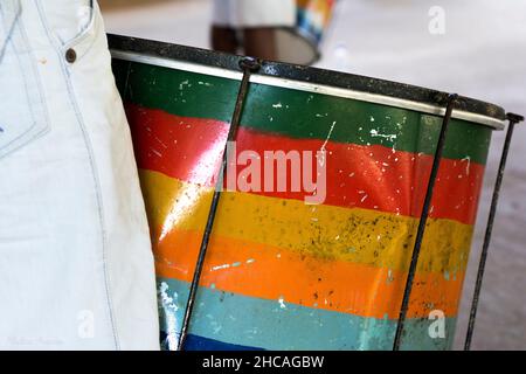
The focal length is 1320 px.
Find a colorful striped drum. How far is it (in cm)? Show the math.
Pixel: (292, 233)
Opposite edges: (131, 127), (464, 268)
Apparent size = √((464 - 131)² + (268 - 127)²) = 362 px
Physical size ≈ 38.6 cm
Depth = focal length × physical size / apparent size = 1320 × 38.6 / 362 = 140.8 cm
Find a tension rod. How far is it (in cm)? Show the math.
Pixel: (215, 200)
Opposite edges: (178, 350), (250, 57)
Apparent size = √((250 - 178)² + (350 - 57)²) = 302 px
Physical size ≈ 31.0 cm
Depth = focal length × physical size / apparent size = 1320 × 31.0 / 302 = 135.5 cm
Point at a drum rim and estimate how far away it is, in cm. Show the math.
Pixel: (315, 76)
Opposite edges: (108, 37), (504, 115)
Apparent size = √((504 - 108)² + (115 - 37)²) = 404 px
Physical size ≈ 42.5 cm
Depth = focal length × physical size / apparent size = 1320 × 42.5 / 404 = 138.9 cm
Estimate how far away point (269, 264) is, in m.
1.409
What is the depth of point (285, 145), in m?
1.395
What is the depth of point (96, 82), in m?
1.312
